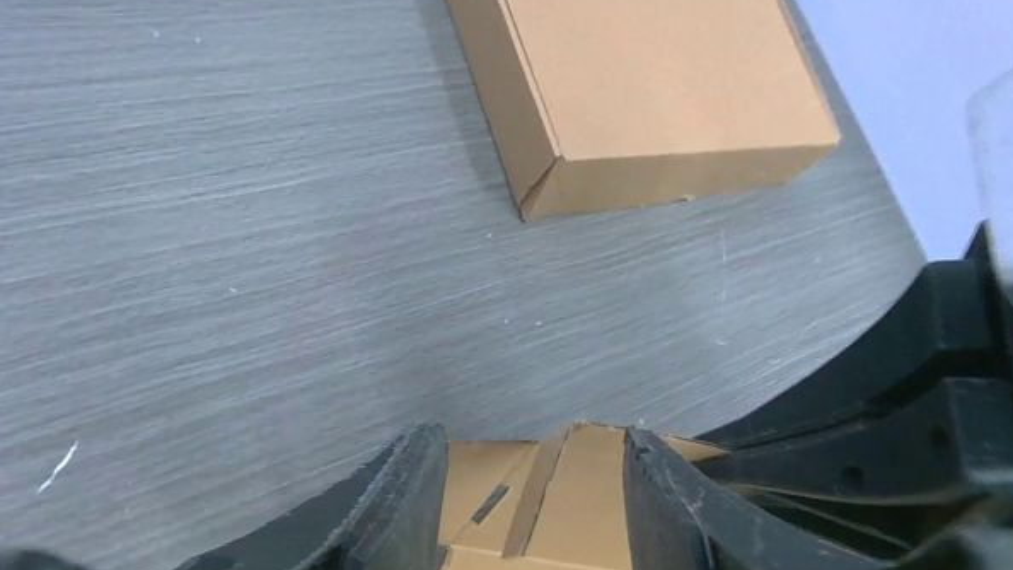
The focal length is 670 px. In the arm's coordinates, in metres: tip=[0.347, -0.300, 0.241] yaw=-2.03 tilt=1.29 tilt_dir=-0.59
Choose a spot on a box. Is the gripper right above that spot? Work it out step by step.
Box: pixel (645, 77)
Where the gripper would land: (355, 549)
Error right in the image: about 0.141 m
Error up in the image: about 0.297 m
Image right, in the arm's axes = (cos(yaw), sin(yaw)) = (cos(-2.03), sin(-2.03)) = (-0.443, -0.896)
Image up, in the arm's axes = (-sin(yaw), cos(yaw)) = (0.896, -0.443)
Move = error right * image right + error up * image up = 0.141 * (-0.443, -0.896) + 0.297 * (0.896, -0.443) = (0.204, -0.258) m
Goal = tip + move = (0.347, -0.300) + (0.204, -0.258) = (0.551, -0.558) m
Length of the move = sqrt(0.204^2 + (-0.258)^2) = 0.329 m
Lined up (within 0.02 m)? 0.329 >= 0.02, so no
